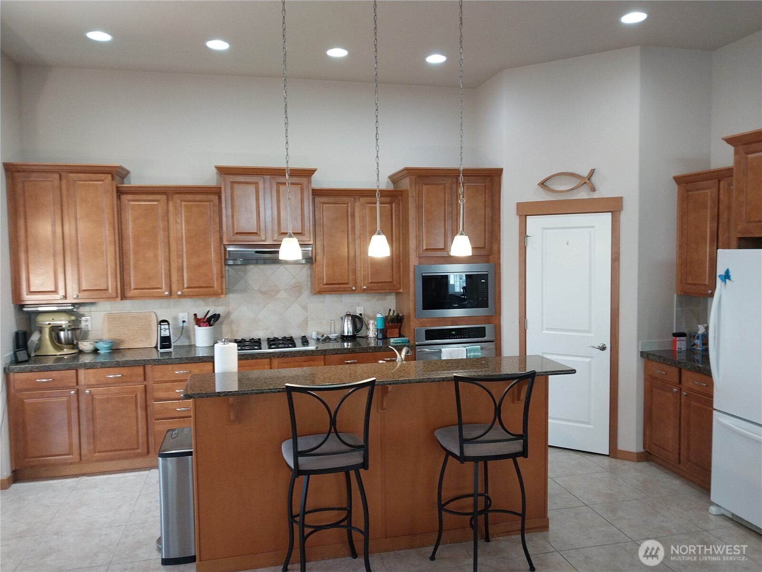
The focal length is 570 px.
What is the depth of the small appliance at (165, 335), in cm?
497.3
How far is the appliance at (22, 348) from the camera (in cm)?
450.5
